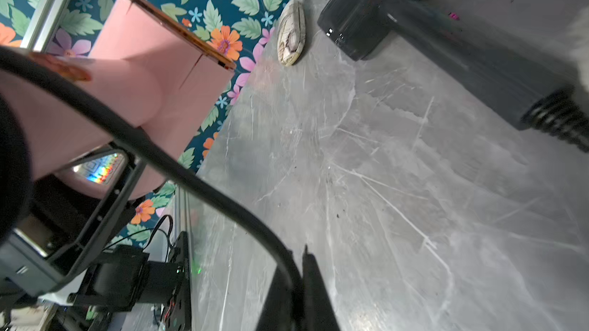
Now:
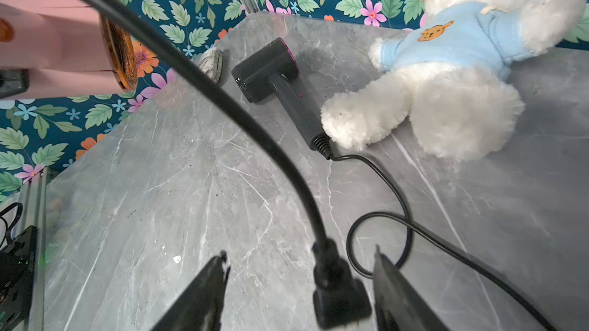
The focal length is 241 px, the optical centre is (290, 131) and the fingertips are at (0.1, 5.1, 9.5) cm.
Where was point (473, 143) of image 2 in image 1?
out of view
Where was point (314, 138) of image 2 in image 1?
[534, 106]
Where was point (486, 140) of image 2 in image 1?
out of view
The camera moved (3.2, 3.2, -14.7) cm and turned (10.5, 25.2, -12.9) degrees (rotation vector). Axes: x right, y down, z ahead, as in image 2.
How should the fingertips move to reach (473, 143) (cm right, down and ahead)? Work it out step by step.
Match in image 1: out of view, so can't triangulate
Depth: about 16.9 cm
Right of the camera = (x - centre x) * depth / focal length = (473 - 290) * 16.9 / 241 = 12.8 cm
Down from the camera = (y - centre y) * depth / focal length = (143 - 131) * 16.9 / 241 = 0.8 cm
Offset = (right, down, depth) - fingertips = (12.8, 0.8, 16.9) - (0.1, 5.1, 9.5) = (12.7, -4.3, 7.4) cm
Would the fingertips close on that exact spot? no
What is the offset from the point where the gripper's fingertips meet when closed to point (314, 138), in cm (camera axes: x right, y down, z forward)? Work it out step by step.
Match in image 1: (534, 106)
Lens distortion: small
Corrected for the turn = (534, 106) rotated by (-10.5, -25.2, 12.9) degrees = (376, 183)
Shift in x = 376 - 314 = 62 px
Pixels from centre = 376 - 290 = 86 px
Depth = (focal length * move right - pixels from centre * move ahead) / shift = (241 * 3.2 - 86 * (-14.7)) / 62 = (771.2 - (-1264.2)) / 62 = 2035.4 / 62 = 32.8 cm
Right of the camera: about 3.3 cm
Down from the camera: about 0.8 cm
Offset = (right, down, depth) - fingertips = (3.3, 0.8, 32.8) - (0.1, 5.1, 9.5) = (3.2, -4.3, 23.3) cm
Would the fingertips close on that exact spot? no
